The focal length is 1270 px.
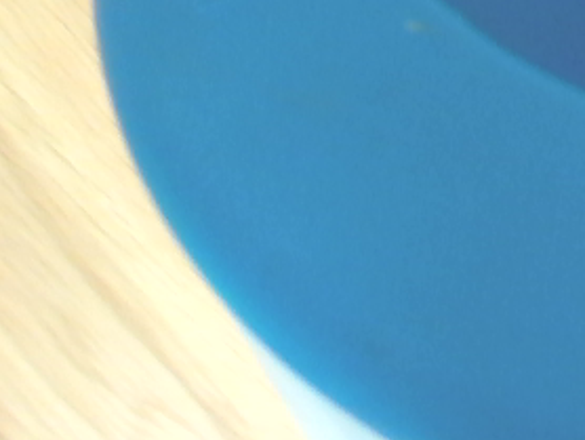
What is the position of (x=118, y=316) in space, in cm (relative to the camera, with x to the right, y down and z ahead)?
(-4.7, 2.7, 35.6)

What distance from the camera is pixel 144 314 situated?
14.00 inches

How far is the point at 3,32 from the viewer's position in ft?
1.132

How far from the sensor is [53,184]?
0.350 m

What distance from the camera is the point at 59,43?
0.345 metres

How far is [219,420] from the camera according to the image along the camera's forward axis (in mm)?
360

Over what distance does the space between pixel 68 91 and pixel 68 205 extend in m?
0.031

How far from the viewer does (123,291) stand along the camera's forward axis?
13.96 inches

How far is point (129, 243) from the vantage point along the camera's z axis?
0.353 meters

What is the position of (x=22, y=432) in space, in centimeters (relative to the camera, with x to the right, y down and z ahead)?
(-7.4, 5.8, 36.0)

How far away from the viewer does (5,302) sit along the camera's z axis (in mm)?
355

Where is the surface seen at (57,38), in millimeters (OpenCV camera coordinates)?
(-62, -48, 345)

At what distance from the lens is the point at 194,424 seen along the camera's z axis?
36.0 centimetres
